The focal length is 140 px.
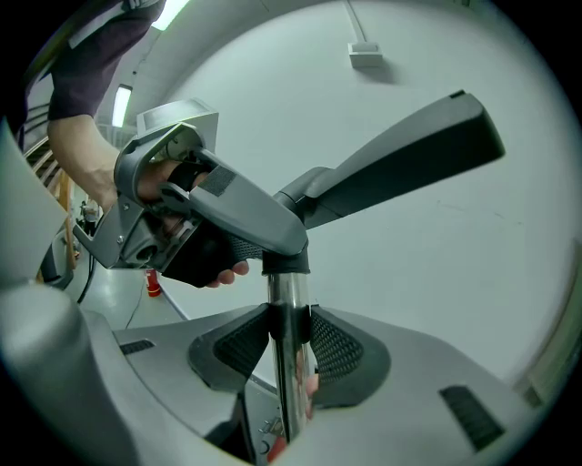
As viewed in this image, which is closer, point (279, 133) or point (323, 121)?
point (323, 121)

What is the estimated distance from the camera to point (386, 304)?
0.843ft

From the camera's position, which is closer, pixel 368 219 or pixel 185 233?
pixel 185 233

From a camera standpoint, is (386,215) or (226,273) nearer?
(226,273)

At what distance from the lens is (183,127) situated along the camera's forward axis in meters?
0.08

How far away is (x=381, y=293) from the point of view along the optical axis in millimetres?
262

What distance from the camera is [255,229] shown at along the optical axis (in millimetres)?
94

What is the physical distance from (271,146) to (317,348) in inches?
16.85

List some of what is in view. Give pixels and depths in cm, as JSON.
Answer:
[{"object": "wand", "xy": [288, 286], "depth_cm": 9.1}]

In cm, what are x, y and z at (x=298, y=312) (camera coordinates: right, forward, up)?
(0.5, 8.1, -5.1)

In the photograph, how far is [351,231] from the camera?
28.1 centimetres

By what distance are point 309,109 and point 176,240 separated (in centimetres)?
40.8

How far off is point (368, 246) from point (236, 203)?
0.27m

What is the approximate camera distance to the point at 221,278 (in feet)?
0.40

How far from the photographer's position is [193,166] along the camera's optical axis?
0.10 meters

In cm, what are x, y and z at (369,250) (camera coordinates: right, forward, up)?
(16.6, 26.8, -3.7)

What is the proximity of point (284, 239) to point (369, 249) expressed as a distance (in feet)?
0.79

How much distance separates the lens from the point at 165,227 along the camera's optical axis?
0.335 ft
